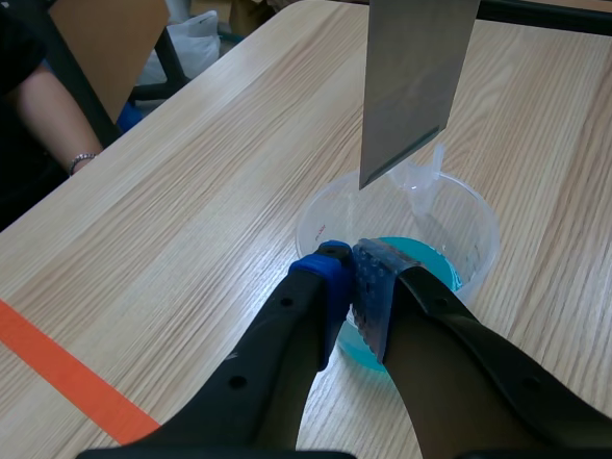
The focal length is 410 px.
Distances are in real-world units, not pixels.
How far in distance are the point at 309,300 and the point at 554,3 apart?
550 mm

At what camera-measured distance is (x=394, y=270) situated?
0.328ft

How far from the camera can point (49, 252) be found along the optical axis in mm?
338

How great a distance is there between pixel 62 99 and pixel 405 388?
0.698 meters

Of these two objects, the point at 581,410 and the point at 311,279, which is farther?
the point at 311,279

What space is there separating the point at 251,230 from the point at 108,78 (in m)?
1.029

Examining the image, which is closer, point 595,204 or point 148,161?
point 595,204

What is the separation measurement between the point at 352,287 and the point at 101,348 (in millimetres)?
223

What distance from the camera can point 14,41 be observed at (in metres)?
0.598

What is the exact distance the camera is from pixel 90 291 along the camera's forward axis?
306mm

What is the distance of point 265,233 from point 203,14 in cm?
187.0

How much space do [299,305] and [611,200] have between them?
1.003 ft

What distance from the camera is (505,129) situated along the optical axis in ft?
1.166

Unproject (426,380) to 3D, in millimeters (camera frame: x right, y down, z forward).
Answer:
(26, 33, 87)

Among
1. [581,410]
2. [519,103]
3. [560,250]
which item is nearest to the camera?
[581,410]

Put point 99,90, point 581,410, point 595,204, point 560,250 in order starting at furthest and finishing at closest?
point 99,90
point 595,204
point 560,250
point 581,410

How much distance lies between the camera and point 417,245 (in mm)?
248

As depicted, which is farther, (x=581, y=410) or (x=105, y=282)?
(x=105, y=282)

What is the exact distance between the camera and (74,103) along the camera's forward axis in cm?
64.8

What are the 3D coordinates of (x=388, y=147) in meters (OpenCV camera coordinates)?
(0.028, -0.027, 0.136)

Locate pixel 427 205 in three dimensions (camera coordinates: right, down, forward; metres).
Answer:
(0.068, -0.013, 0.227)

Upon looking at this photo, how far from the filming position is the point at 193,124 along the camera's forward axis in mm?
425

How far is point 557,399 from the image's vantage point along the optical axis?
0.197 feet
